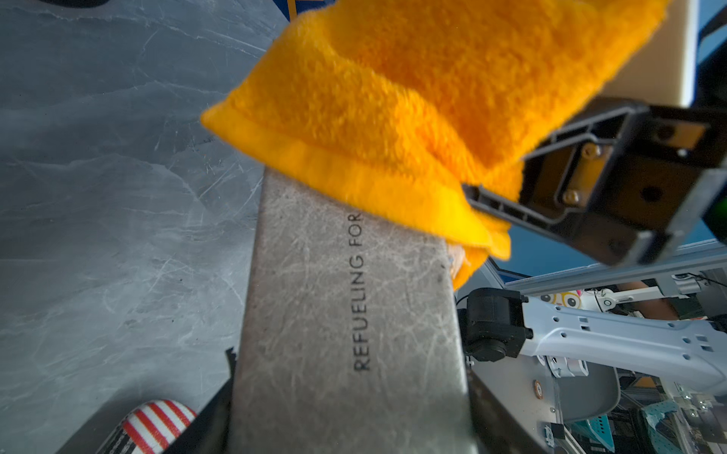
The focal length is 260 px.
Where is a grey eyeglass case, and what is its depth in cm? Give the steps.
Pixel: (345, 314)
Endpoints: (245, 311), (455, 311)
Size in pixels = 455 - 245 = 210 px
Actual size ~ 6.2 cm
Distance from the camera = focal length * actual size / size in pixels = 260 * 6.2 / 210 = 7.7 cm
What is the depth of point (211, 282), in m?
0.261
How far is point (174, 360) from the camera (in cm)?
22.2
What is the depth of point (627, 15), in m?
0.067
